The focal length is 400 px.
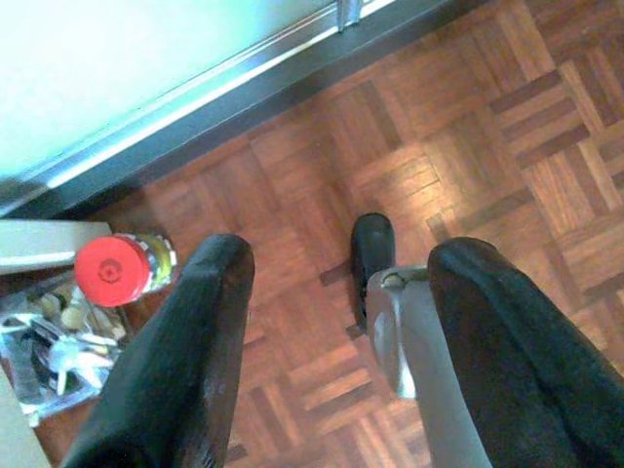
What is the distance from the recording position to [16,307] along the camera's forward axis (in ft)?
1.852

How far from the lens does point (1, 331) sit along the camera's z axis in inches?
21.88

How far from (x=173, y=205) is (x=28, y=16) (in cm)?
38.7

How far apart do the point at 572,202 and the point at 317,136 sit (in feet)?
1.405

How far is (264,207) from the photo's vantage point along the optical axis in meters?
0.659

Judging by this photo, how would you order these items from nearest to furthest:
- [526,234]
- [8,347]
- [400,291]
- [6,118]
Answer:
[400,291], [6,118], [8,347], [526,234]

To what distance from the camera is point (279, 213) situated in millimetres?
659

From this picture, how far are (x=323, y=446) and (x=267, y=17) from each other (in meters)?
0.662

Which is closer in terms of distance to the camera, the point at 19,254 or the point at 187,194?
the point at 19,254

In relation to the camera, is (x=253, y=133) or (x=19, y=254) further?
(x=253, y=133)

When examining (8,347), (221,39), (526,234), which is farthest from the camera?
(526,234)

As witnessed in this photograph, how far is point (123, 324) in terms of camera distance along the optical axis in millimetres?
623

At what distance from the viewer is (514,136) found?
637 mm

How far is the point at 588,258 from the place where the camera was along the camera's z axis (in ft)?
2.112

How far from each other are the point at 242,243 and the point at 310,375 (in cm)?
62.0

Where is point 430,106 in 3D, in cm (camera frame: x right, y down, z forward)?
(18.6, -20.5, 64.3)

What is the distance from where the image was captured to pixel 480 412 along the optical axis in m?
0.079

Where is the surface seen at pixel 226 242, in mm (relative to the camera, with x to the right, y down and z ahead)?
(-21, 2, 93)

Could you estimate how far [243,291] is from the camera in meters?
0.089

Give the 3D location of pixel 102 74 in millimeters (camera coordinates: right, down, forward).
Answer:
(-224, -167, 416)

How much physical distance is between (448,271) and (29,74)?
16.75 inches

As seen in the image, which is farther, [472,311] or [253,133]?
[253,133]

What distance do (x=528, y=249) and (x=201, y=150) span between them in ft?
1.826
